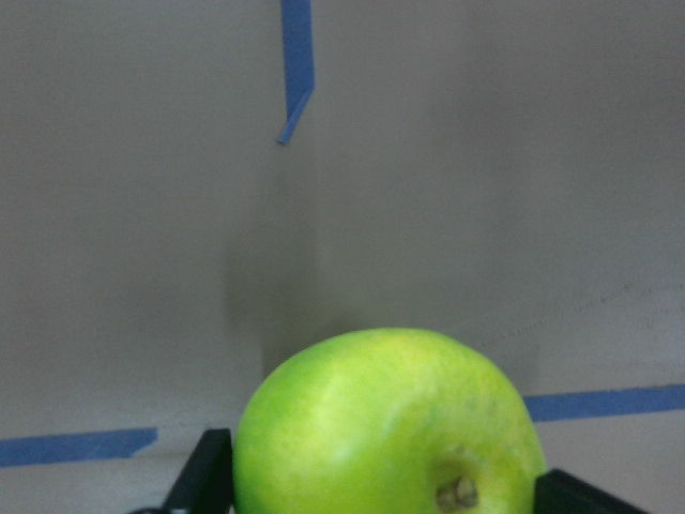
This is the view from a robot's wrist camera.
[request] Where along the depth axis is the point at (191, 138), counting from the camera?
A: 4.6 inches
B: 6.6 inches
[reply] B: 6.6 inches
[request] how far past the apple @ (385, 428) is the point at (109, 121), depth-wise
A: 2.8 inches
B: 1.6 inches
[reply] B: 1.6 inches
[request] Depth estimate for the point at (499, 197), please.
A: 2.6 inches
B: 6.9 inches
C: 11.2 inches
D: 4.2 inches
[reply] B: 6.9 inches
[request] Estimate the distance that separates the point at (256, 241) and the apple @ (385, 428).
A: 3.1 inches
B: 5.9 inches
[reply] A: 3.1 inches
